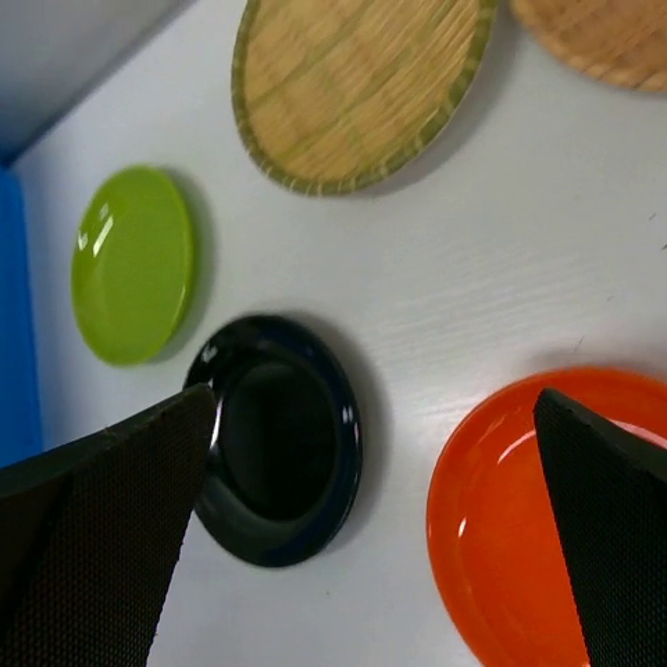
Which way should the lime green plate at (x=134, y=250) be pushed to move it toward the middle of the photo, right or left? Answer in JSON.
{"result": "right"}
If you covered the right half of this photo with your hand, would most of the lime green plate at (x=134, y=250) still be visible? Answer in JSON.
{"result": "yes"}
